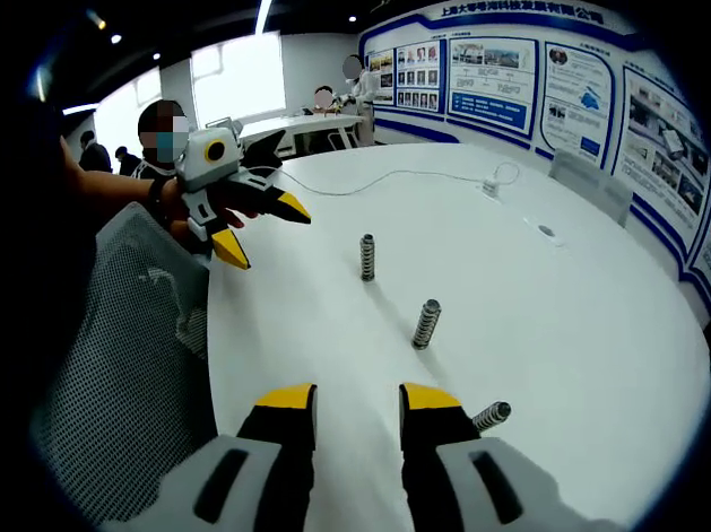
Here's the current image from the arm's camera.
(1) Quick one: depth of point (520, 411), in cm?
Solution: Depth: 15 cm.
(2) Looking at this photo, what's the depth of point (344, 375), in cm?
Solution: The camera is 19 cm from point (344, 375).
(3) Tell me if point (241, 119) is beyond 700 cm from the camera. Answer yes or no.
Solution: No.
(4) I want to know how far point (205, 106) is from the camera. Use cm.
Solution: Roughly 275 cm from the viewpoint.
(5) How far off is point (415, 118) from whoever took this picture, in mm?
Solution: 2854 mm from the camera.
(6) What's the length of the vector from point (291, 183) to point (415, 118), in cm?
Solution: Roughly 315 cm in a straight line.
